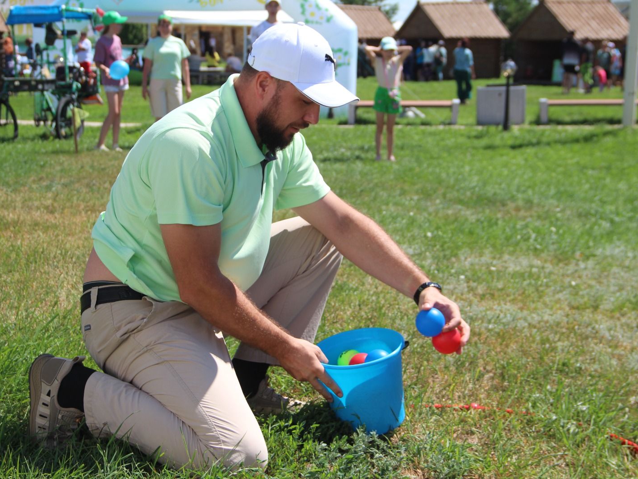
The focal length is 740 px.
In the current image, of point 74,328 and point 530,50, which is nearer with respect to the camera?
point 74,328

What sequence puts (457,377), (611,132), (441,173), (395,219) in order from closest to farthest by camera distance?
(457,377) < (395,219) < (441,173) < (611,132)

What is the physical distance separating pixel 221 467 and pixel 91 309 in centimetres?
74

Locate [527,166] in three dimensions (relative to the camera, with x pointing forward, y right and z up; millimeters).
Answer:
(10637, 2999, 1044)

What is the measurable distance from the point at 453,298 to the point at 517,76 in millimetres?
39086

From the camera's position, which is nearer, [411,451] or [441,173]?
[411,451]

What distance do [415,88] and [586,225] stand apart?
25.2m

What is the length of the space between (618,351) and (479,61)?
3896cm

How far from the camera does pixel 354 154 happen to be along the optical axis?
1106cm

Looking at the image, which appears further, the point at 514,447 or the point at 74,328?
the point at 74,328

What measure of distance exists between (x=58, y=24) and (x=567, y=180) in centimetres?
1815

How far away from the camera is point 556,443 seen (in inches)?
118

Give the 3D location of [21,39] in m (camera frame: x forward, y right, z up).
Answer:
(28.12, -11.36, 7.63)

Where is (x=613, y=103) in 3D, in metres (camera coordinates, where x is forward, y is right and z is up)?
(16.67, 6.64, 3.06)

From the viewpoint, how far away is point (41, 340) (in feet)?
10.8

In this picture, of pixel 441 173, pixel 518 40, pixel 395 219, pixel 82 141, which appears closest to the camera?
pixel 395 219

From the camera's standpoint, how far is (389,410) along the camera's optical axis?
2799mm

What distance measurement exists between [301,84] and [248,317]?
0.81 m

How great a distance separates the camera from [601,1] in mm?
40067

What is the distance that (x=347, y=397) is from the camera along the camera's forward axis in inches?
109

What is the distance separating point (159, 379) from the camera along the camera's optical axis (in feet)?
8.22

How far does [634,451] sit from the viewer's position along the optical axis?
10.00 ft

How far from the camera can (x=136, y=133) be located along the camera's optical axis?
12910 mm
